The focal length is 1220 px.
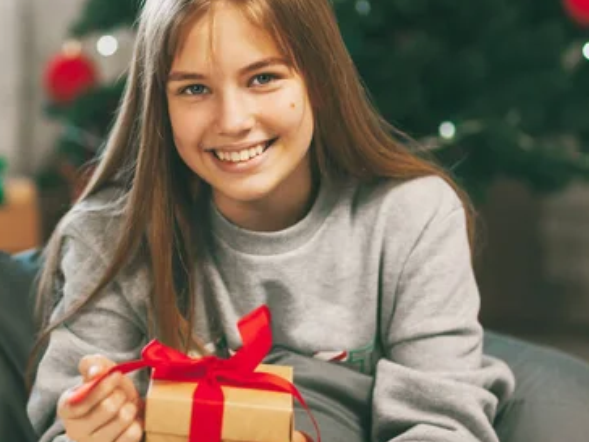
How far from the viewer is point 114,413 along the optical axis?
1.11 m

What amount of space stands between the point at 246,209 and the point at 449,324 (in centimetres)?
27

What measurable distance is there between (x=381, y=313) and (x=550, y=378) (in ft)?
1.00

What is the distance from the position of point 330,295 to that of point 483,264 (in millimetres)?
2062

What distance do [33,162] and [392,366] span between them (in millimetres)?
2079

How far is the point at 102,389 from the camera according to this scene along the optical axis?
1.10 metres

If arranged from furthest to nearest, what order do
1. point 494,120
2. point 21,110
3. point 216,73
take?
1. point 21,110
2. point 494,120
3. point 216,73

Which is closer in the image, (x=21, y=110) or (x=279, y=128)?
(x=279, y=128)

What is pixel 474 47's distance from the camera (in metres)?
2.63

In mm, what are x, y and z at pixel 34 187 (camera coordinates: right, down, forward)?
(-629, -82, 2943)

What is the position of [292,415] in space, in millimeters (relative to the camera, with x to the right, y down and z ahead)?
(-2, 171, 1075)

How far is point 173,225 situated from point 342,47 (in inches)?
10.9

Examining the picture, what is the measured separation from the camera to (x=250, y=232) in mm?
1407

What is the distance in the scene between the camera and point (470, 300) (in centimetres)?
139

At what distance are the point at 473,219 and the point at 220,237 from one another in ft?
1.18

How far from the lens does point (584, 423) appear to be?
1.49 meters

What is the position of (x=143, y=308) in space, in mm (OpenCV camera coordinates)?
(-170, 98, 1366)

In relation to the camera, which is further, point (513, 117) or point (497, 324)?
point (497, 324)

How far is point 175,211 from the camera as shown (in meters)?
1.40

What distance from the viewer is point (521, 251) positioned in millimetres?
3475

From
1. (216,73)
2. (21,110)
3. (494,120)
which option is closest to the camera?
(216,73)

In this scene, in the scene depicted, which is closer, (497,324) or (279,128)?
(279,128)

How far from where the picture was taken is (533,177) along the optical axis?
2.74 meters
